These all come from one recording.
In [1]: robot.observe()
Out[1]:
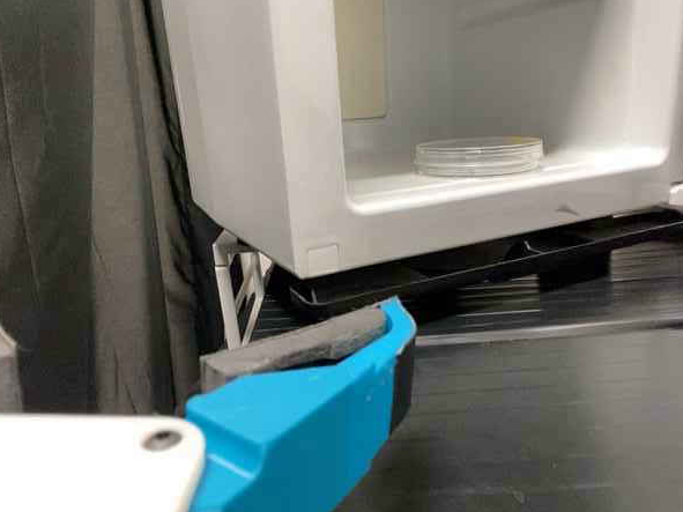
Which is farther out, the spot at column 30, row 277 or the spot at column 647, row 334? The spot at column 30, row 277.
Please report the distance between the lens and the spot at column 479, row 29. 54.5 cm.
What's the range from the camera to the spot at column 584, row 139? 44.6 cm.
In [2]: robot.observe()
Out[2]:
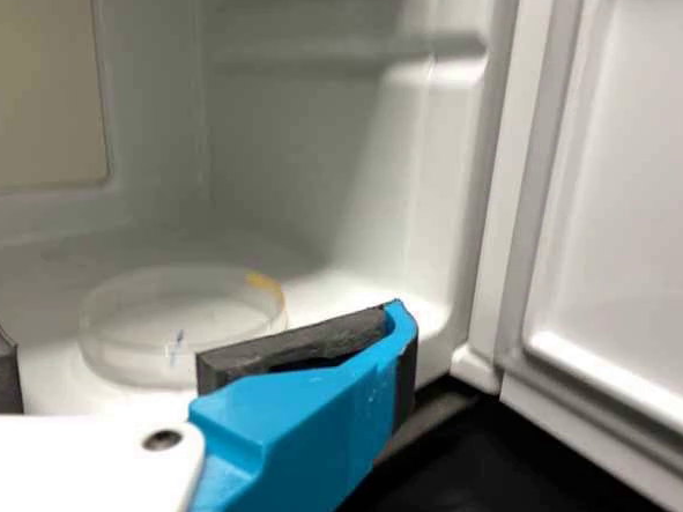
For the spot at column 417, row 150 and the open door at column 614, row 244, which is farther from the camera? The spot at column 417, row 150.
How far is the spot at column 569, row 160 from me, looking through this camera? 21.9 cm.
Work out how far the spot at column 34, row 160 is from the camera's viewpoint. 36.9 cm.
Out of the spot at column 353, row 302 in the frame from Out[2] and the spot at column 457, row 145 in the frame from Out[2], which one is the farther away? The spot at column 353, row 302 in the frame from Out[2].
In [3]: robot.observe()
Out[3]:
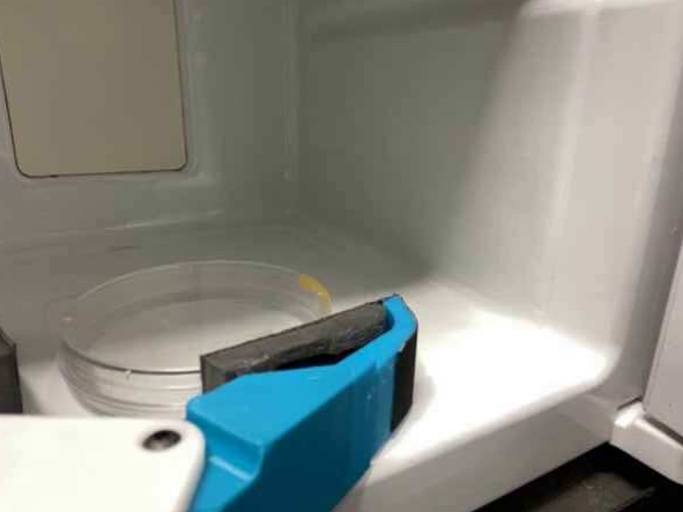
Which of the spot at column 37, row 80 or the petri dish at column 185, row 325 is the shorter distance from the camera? The petri dish at column 185, row 325.
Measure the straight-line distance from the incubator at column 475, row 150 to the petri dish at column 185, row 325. 14.4 cm.
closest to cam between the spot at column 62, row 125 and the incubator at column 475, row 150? The incubator at column 475, row 150.
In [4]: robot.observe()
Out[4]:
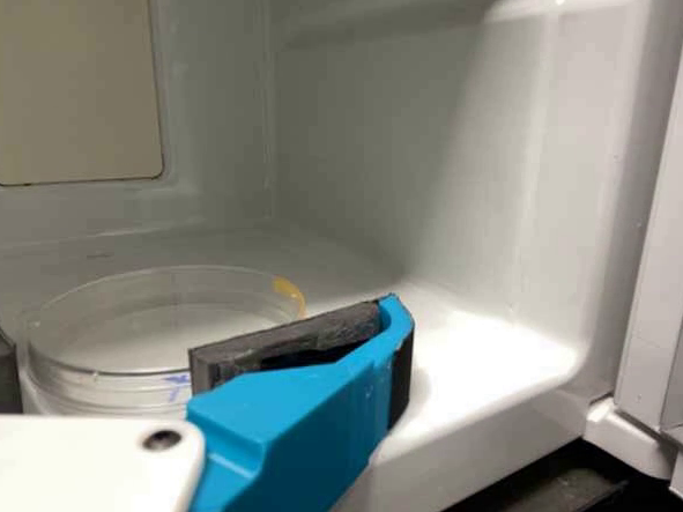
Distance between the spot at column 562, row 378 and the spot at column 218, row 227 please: 26.8 cm.
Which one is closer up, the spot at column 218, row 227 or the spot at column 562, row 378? The spot at column 562, row 378.
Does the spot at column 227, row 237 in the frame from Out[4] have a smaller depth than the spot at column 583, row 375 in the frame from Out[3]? No.
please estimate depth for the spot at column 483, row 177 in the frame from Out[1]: 35.7 cm.
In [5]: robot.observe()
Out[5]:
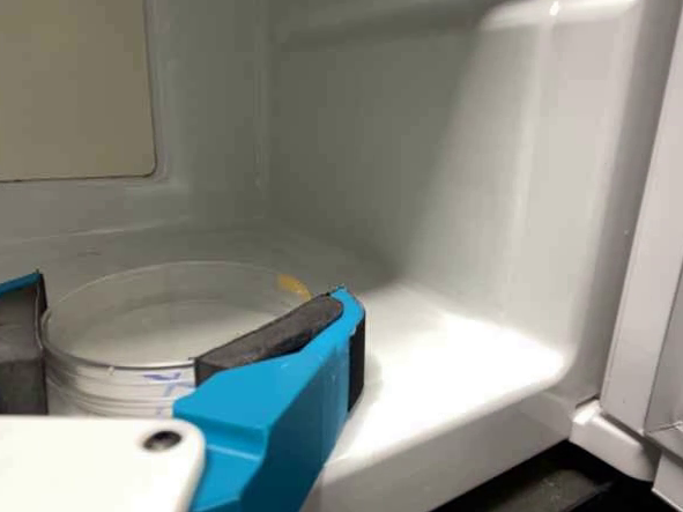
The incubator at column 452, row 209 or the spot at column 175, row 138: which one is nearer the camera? The incubator at column 452, row 209.
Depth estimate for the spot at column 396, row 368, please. 19.3 cm.
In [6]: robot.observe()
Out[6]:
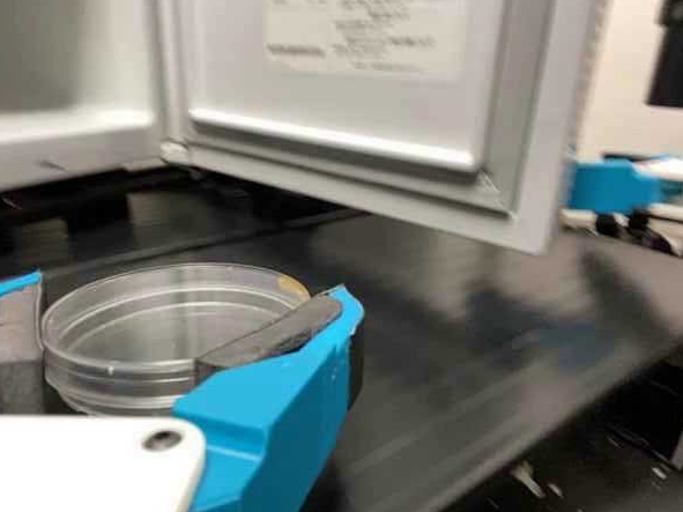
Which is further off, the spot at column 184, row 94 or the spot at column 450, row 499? The spot at column 184, row 94.
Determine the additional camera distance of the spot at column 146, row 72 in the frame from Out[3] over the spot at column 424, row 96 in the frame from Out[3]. 7.8 cm.
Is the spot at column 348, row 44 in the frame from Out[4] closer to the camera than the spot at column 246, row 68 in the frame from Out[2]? Yes.
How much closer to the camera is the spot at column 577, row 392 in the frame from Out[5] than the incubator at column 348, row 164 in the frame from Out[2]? 11.5 cm.
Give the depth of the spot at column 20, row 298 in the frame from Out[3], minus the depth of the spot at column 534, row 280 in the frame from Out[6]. -10.0 cm.
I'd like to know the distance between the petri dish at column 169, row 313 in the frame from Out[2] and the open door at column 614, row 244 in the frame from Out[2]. 21.6 cm.
